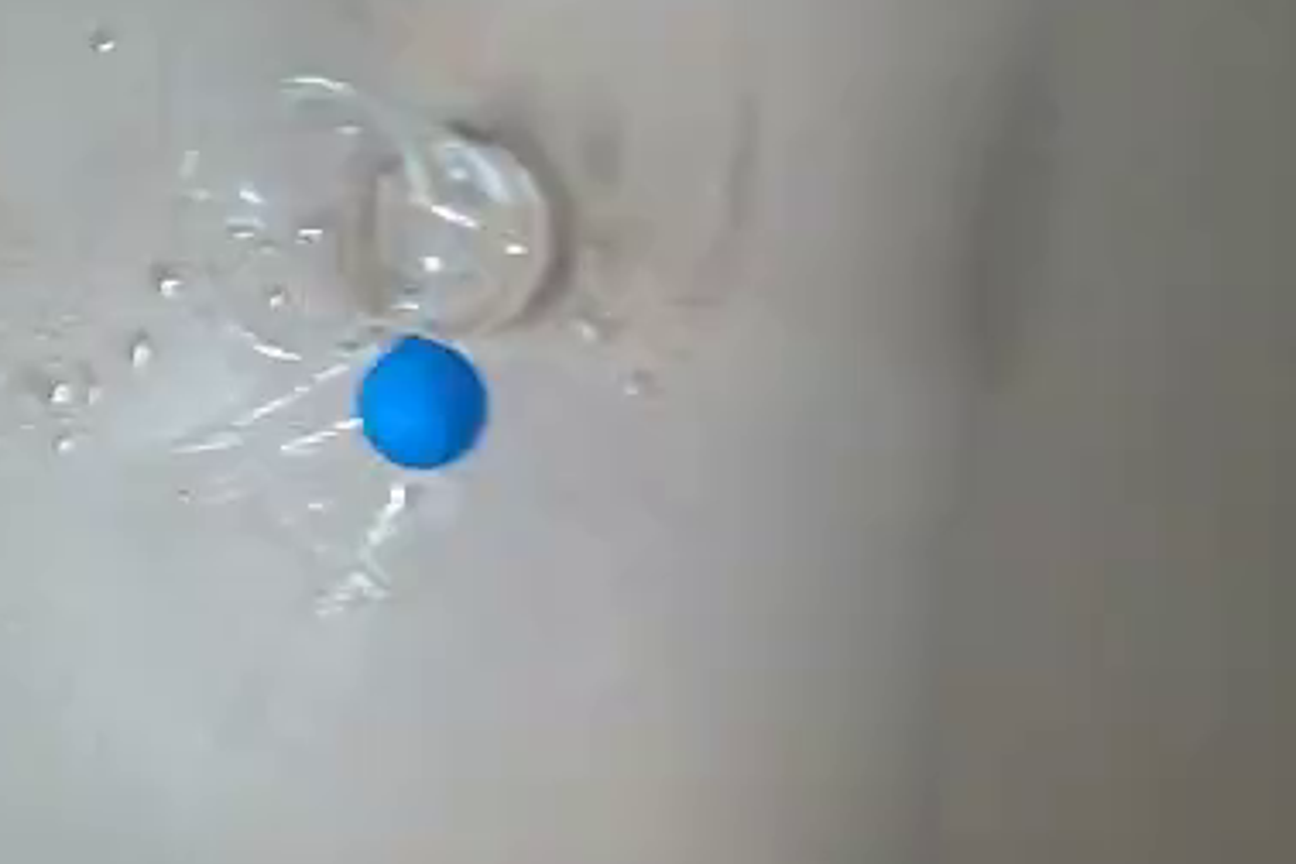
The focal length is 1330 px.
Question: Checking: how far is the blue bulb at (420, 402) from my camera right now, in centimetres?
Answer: 33.9 cm

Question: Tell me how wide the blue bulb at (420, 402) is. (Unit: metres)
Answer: 0.032 m

